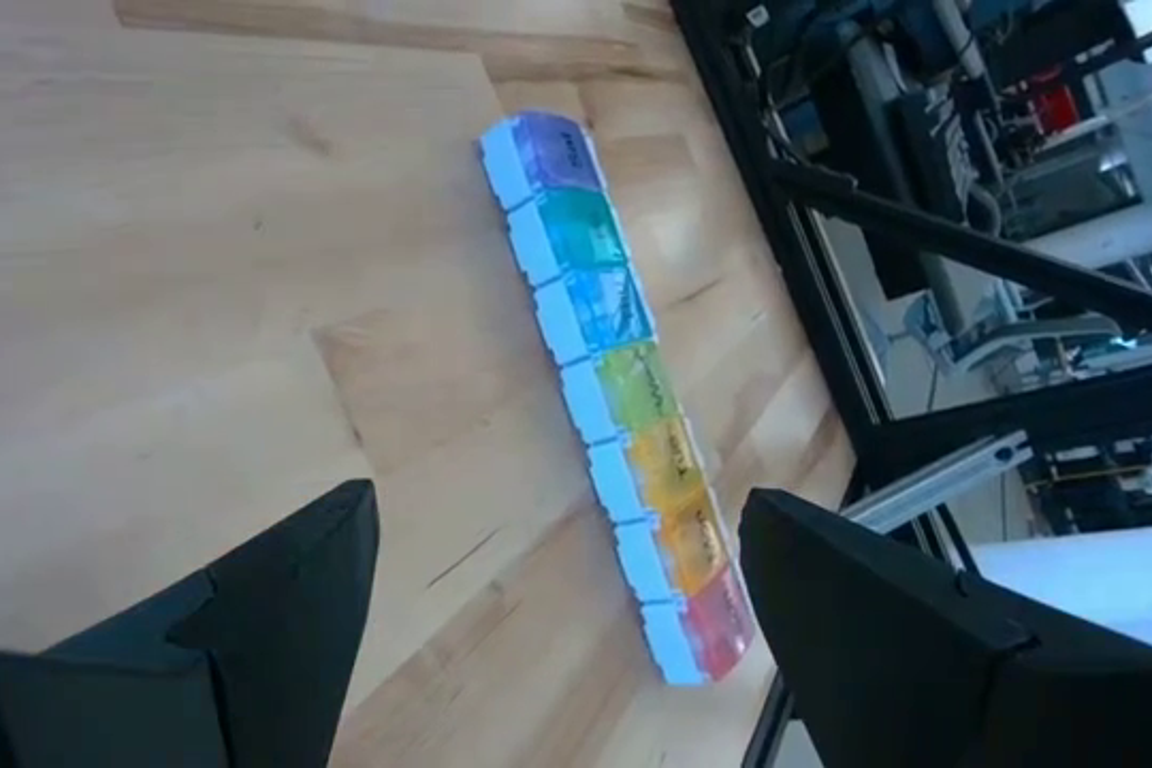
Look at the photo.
The length of the organiser near (621, 385) is about 0.225 m.
The image puts the organiser near (621, 385) at a depth of 0.260 m.
